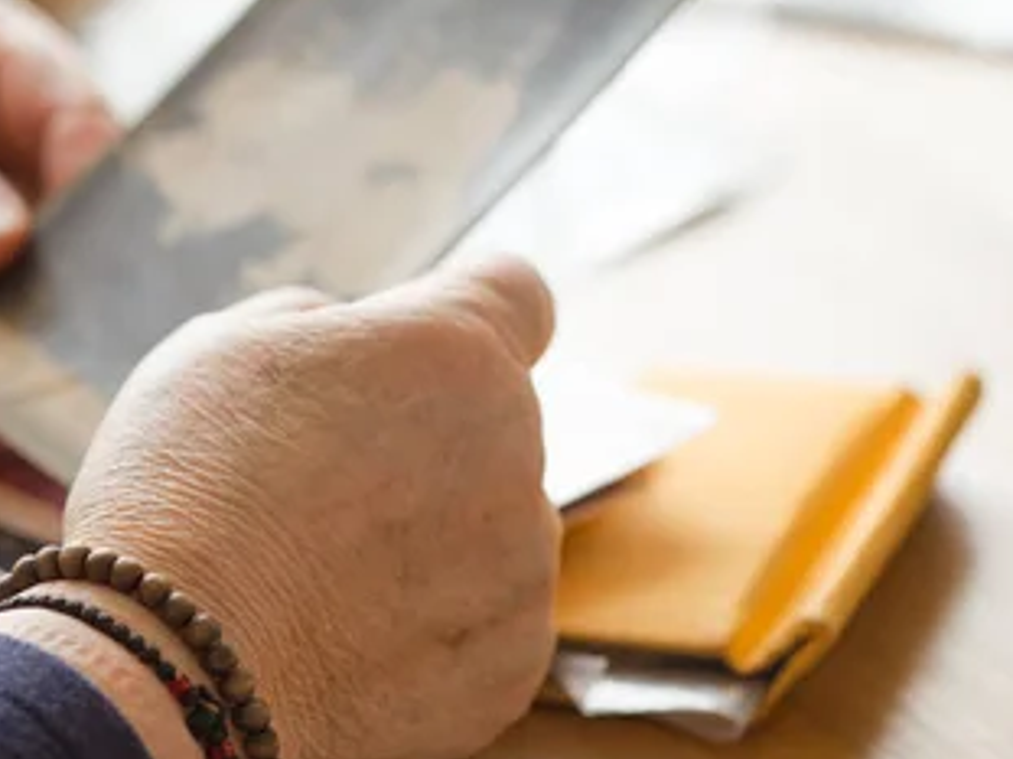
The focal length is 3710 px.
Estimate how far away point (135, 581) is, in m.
0.656
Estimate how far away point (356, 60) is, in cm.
77.2
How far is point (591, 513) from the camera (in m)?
0.728
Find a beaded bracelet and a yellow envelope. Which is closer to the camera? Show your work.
Beaded bracelet: at (226, 692), depth ≈ 65.2 cm
Yellow envelope: at (760, 522), depth ≈ 72.3 cm
Compare the depths: 65.2 < 72.3
Closer: beaded bracelet
